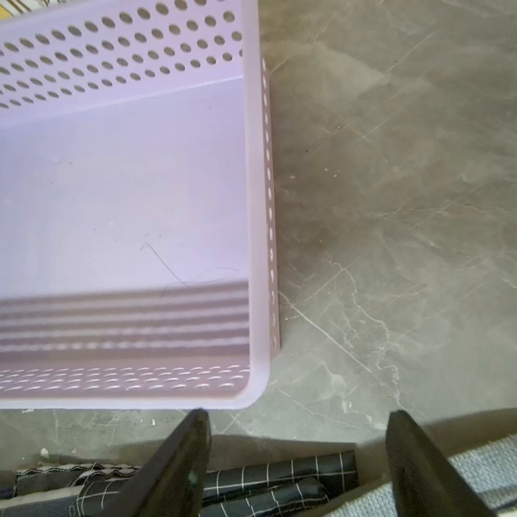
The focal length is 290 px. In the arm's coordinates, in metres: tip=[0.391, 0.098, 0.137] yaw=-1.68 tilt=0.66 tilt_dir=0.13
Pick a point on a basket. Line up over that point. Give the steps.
Basket: pixel (73, 223)
Spot straight below the gripper: (324, 361)
Offset right in the image ≈ -0.241 m
Offset up in the image ≈ 0.113 m
Image right, in the arm's axes = (cos(yaw), sin(yaw)) = (cos(-1.68), sin(-1.68)) = (-0.109, -0.994)
Image up, in the arm's axes = (-sin(yaw), cos(yaw)) = (0.994, -0.109)
Move = offset right × image right + offset up × image up = -0.241 × (-0.109, -0.994) + 0.113 × (0.994, -0.109) = (0.139, 0.227) m
New position = tip + move = (0.391, 0.098) + (0.139, 0.227) = (0.530, 0.325) m
Distance to move = √(0.139² + 0.227²) = 0.266 m
Lined up to begin with (within 0.02 m)? 0.266 ≥ 0.02, so no
